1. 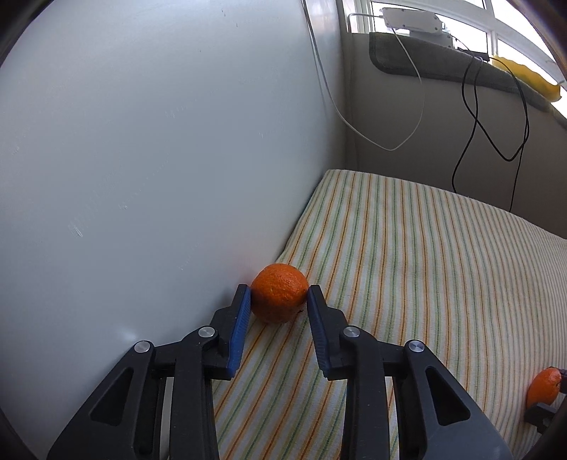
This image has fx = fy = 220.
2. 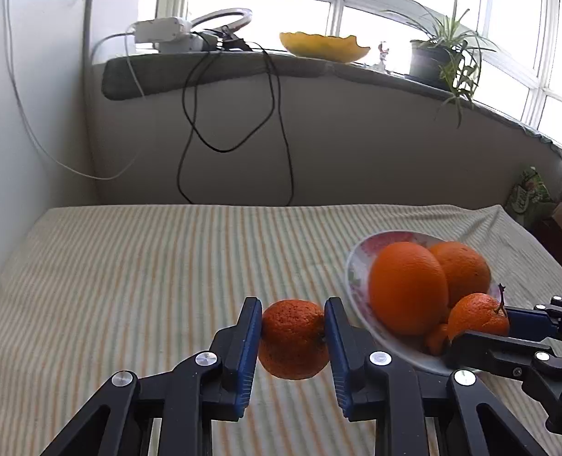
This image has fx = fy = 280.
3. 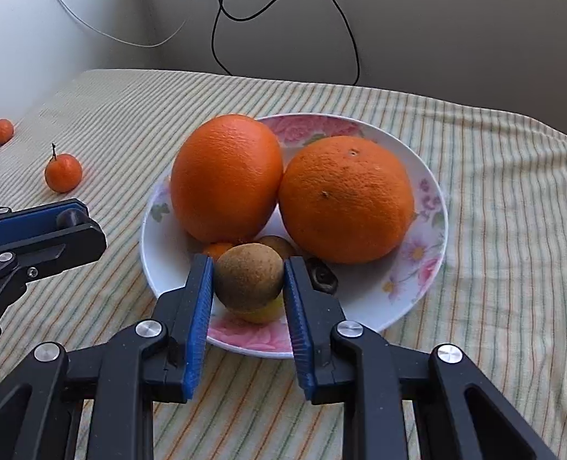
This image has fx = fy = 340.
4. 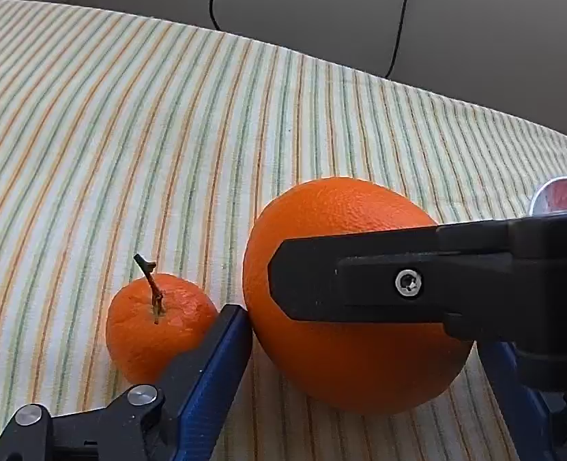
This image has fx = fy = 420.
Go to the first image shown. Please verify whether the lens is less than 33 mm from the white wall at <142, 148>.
Nope
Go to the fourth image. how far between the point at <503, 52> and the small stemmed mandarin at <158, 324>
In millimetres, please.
~521 mm
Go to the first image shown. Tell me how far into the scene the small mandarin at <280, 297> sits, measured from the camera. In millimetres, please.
~113 mm
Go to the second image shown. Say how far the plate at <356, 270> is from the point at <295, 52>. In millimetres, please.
~496 mm
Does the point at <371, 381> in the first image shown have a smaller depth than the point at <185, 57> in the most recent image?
Yep
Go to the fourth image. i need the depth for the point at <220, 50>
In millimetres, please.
~244 mm
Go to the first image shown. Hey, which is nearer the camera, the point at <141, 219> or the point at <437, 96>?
The point at <141, 219>
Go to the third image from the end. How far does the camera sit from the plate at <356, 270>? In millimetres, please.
~242 mm
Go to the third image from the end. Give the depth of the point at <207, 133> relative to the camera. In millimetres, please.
~484 mm
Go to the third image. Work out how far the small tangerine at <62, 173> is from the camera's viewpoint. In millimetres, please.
~250 mm
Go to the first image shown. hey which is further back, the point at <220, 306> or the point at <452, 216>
The point at <452, 216>
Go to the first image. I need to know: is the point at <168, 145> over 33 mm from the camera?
Yep
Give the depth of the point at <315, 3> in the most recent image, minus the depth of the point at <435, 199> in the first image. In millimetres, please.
235 mm
